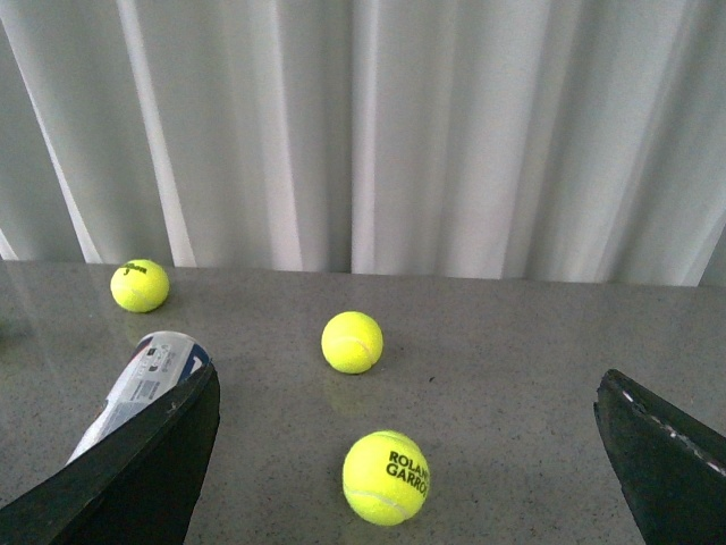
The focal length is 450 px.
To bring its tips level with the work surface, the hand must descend 279 mm.
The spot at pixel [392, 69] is 291 mm above the work surface.
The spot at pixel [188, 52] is 305 mm above the work surface.
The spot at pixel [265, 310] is 0 mm above the work surface.
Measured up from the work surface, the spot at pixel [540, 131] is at 216 mm.
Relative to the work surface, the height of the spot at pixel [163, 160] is 174 mm.
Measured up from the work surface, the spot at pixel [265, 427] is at 0 mm.
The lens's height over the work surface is 349 mm.
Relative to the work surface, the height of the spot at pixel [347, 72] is 284 mm.
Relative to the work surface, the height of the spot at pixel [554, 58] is 306 mm.
